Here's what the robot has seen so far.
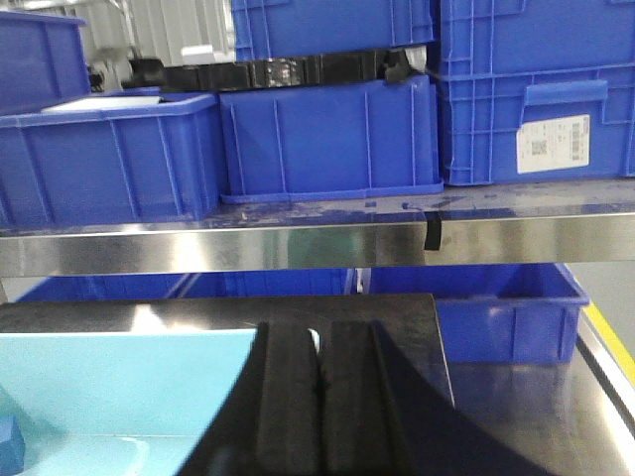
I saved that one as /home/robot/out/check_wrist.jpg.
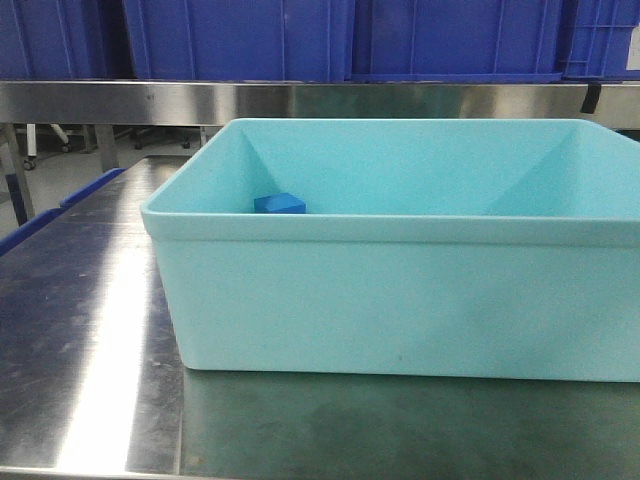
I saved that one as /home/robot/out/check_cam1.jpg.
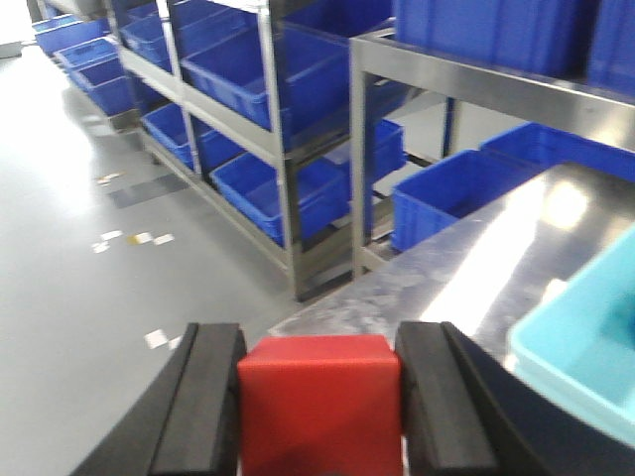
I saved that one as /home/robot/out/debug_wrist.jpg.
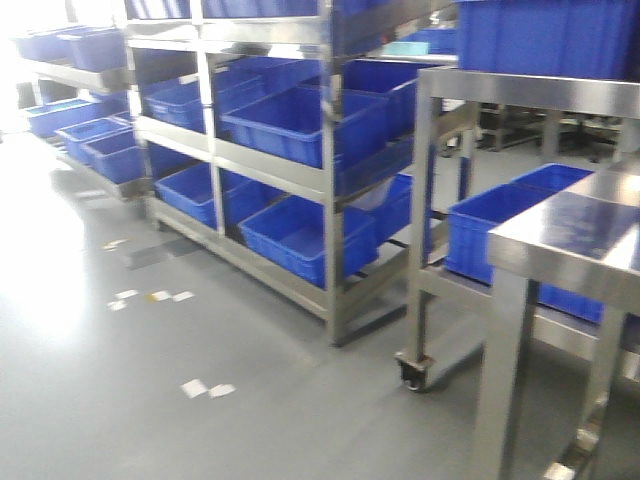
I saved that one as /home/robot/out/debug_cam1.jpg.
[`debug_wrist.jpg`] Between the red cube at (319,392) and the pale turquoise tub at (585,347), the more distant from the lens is the pale turquoise tub.
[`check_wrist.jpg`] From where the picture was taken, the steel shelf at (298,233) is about 60.4cm away.
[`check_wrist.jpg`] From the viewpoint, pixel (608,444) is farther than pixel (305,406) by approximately 79.8cm.
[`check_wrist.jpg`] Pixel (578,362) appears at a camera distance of 110.3cm.
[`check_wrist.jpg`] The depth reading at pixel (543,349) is 109.6cm.
